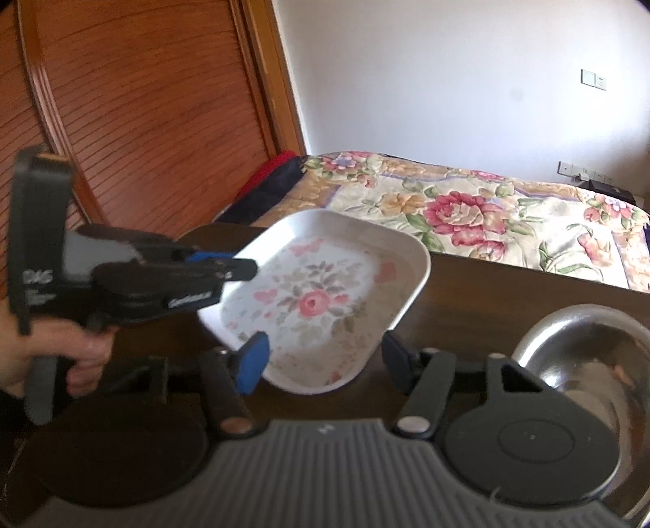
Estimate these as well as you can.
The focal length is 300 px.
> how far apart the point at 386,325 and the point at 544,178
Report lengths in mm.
1799 mm
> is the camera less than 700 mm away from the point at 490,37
no
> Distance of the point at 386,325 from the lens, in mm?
186 mm
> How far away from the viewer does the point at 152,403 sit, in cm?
5.7 cm
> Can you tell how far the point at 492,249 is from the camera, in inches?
27.3 in
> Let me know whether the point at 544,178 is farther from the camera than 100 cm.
yes
